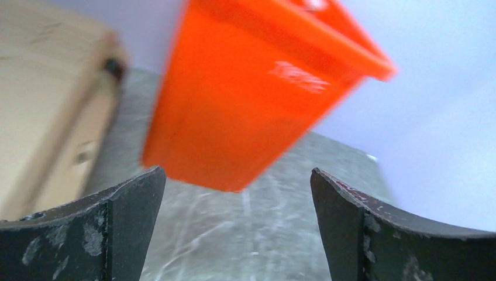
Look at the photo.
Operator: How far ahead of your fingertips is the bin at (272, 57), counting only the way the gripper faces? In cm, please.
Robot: About 19.0 cm.
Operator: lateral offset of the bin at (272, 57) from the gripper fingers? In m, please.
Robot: I'd say 0.035 m right.
